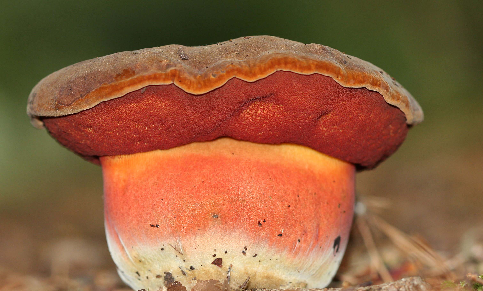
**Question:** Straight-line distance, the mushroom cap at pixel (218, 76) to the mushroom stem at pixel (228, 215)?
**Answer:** 4.5 cm.

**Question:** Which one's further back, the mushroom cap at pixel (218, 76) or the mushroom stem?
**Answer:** The mushroom stem.

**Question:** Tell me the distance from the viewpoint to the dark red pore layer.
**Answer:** 13.3 cm.

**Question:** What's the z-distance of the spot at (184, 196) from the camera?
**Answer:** 13.8 cm.

